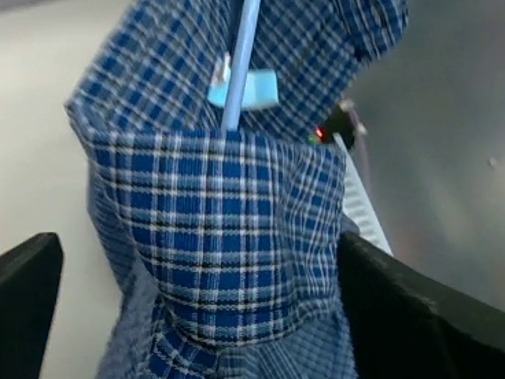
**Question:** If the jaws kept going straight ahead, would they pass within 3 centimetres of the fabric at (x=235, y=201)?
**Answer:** Yes

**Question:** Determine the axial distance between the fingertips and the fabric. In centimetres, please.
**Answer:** 0.8 centimetres

